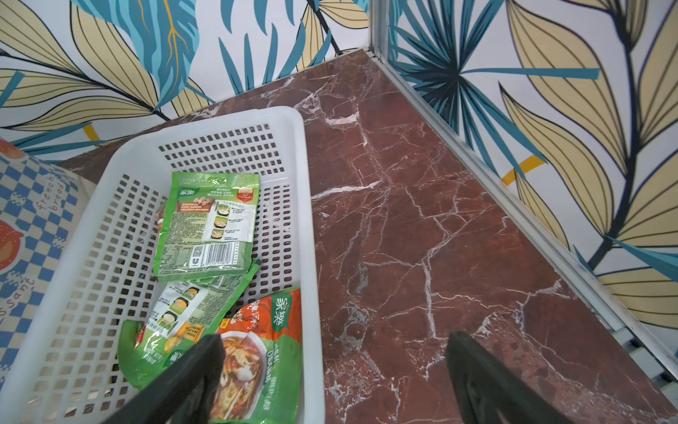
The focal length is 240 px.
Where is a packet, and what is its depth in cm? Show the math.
Position in the image: (207, 224)
Edges: (200, 278), (213, 173)
Size in pixels = sqrt((213 - 200)^2 + (278 - 173)^2) = 106 px
Actual size ≈ 14.8 cm
Distance from the camera = focal length * actual size / size in pixels = 240 * 14.8 / 106 = 33.5 cm
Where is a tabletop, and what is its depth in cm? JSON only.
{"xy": [404, 219], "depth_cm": 33.6}
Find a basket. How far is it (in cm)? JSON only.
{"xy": [91, 235], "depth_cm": 27.1}
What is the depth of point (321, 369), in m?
0.173
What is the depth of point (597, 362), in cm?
23.5
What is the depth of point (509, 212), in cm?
33.9
